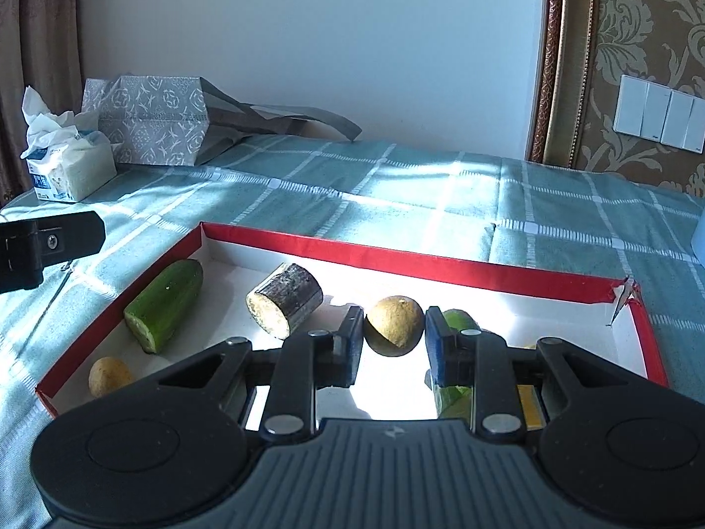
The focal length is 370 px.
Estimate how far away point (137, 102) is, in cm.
41.7
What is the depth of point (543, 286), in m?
0.224
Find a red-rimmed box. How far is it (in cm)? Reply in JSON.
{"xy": [525, 304], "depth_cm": 22.6}
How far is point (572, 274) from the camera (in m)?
0.218
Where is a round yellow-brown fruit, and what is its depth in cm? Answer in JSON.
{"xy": [395, 320], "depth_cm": 13.0}
